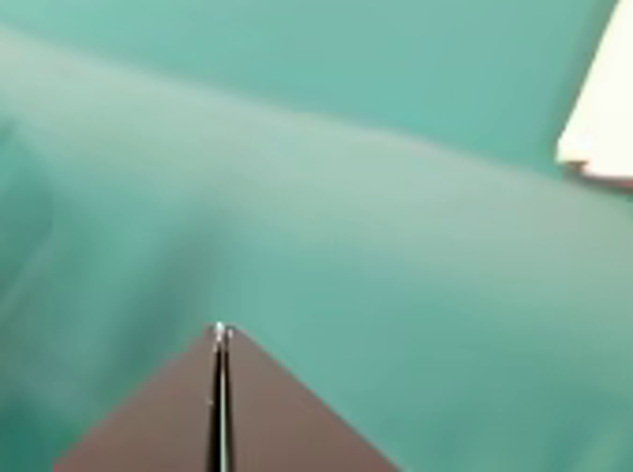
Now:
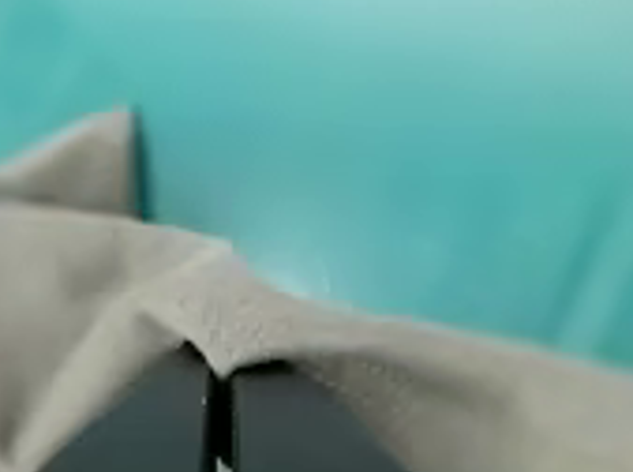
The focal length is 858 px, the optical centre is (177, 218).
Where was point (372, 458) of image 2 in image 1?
on the gripper
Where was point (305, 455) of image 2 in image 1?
on the gripper
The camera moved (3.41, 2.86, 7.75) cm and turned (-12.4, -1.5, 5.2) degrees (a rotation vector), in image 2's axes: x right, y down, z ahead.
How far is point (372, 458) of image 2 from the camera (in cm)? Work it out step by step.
Match in image 1: it moves with the camera, so can't triangulate
Depth ≈ 10.9 cm
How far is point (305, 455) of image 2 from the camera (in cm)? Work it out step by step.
Match in image 1: it moves with the camera, so can't triangulate
Depth ≈ 11.0 cm
